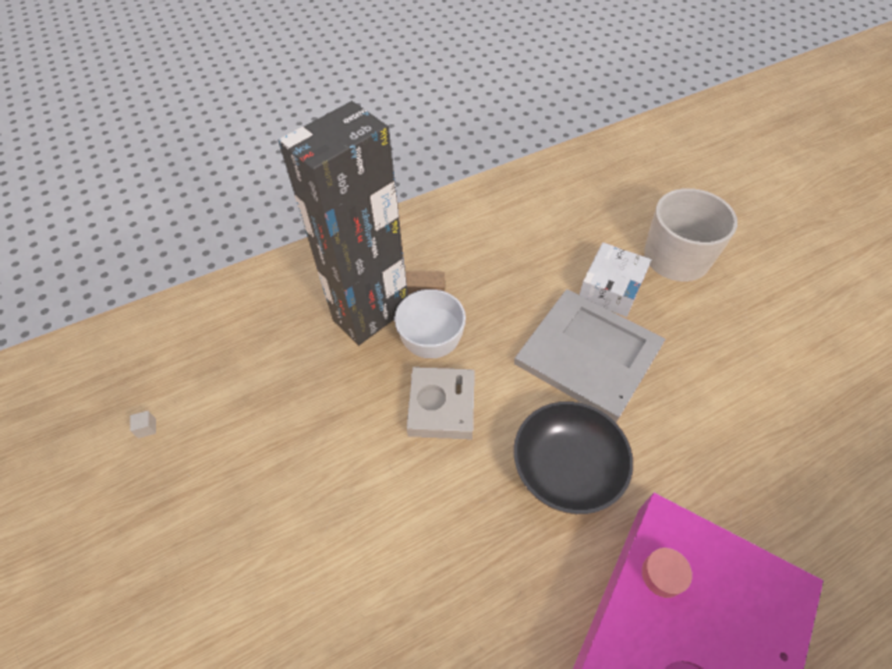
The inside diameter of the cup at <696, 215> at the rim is 7.7 cm.
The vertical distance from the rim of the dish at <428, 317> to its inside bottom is 2.4 cm.
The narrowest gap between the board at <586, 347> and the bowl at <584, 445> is 1.9 cm.
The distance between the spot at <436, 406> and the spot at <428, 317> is 10.8 cm.
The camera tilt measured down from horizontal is 56°.
